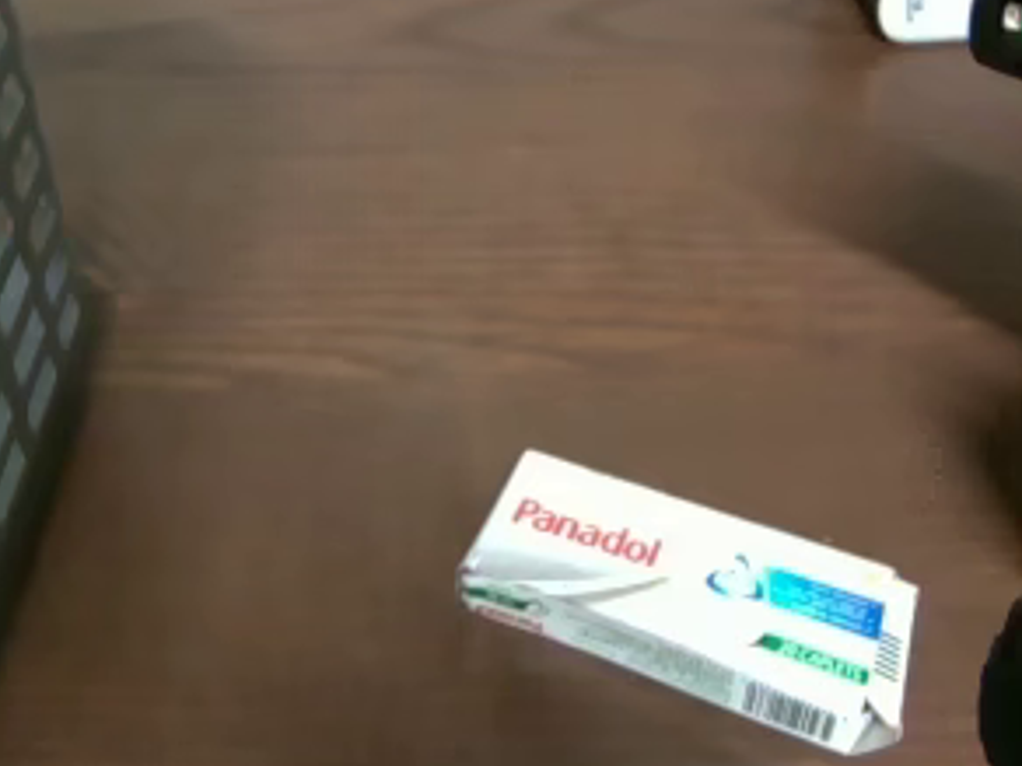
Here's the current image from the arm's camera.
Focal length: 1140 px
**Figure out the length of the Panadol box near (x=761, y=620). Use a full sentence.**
The estimated length of the Panadol box near (x=761, y=620) is 126 millimeters.

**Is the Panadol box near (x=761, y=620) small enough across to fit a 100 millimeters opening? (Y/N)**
Y

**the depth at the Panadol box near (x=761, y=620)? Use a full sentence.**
In this image, the depth of the Panadol box near (x=761, y=620) is roughly 327 millimeters.

